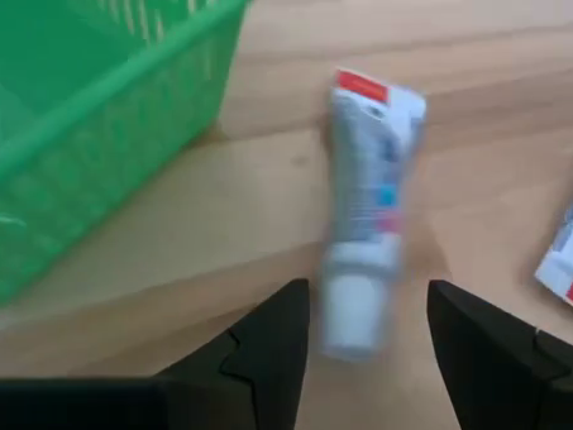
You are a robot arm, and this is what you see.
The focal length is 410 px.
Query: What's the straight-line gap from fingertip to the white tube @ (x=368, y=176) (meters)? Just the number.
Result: 0.037
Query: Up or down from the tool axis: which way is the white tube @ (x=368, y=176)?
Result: up
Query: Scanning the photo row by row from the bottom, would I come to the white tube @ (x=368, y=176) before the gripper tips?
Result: no
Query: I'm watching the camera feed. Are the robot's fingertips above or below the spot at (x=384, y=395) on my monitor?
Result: above
